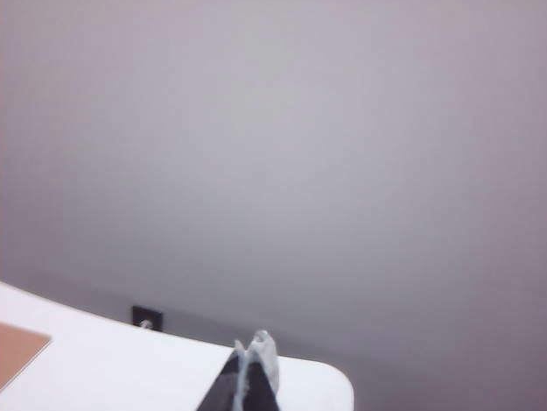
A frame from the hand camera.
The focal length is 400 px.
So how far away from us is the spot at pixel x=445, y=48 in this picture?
I'd estimate 69.0 cm.
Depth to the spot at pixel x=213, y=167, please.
Estimated at 88.7 cm.
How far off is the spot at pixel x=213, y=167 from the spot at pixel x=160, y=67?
About 23.0 cm.
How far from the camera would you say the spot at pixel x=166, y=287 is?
About 105.5 cm from the camera.
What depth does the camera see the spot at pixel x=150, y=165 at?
Estimated at 91.9 cm.
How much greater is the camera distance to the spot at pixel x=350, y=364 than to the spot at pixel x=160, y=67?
Close to 20.3 cm.
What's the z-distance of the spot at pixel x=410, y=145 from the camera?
Estimated at 77.1 cm.
